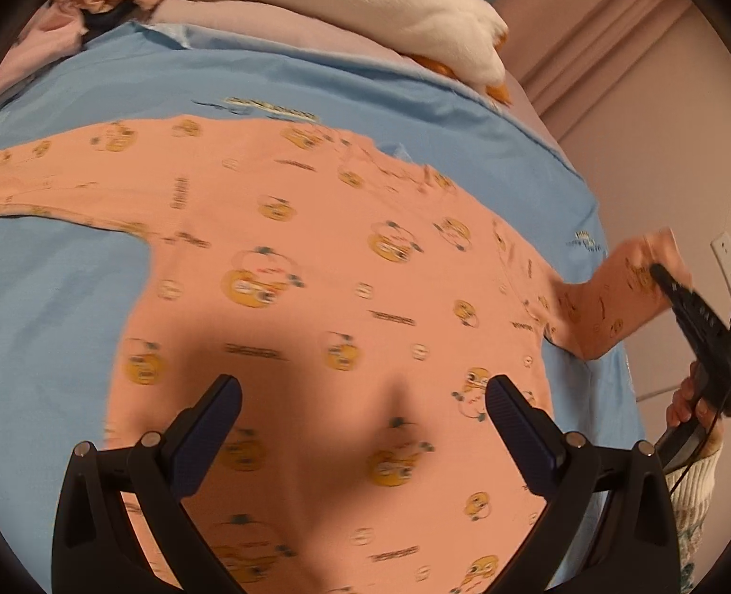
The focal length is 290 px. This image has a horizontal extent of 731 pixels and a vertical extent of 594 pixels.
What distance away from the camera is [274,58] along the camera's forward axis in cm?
24.5

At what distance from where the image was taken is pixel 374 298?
0.202m

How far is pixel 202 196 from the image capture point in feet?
0.588

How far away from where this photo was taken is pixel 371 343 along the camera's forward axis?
7.32 inches

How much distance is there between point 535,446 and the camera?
66 mm

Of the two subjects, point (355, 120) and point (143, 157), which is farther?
point (355, 120)

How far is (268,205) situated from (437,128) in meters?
0.272

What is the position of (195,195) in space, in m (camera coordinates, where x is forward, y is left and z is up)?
(0.177, 0.124, 0.074)

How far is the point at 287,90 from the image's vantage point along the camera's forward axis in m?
0.264

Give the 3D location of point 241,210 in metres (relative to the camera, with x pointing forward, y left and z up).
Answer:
(0.188, 0.088, 0.061)

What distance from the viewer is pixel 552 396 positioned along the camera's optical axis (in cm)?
25.9

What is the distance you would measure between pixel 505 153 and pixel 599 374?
37.2cm

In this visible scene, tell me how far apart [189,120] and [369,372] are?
27.1 centimetres

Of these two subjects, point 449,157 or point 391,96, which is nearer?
point 391,96

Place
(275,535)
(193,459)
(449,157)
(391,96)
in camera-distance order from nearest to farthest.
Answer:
(193,459) < (275,535) < (391,96) < (449,157)

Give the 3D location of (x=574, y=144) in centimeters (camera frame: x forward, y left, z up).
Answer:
(98.8, -101.1, 73.5)

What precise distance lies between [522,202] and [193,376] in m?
0.455

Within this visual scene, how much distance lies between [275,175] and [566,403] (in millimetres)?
386

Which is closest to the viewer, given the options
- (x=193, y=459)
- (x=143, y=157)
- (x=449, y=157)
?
(x=193, y=459)

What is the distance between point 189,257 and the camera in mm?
156

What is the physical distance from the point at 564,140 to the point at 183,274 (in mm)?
1538

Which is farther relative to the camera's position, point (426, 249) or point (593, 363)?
point (593, 363)

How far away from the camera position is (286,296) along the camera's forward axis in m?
0.174
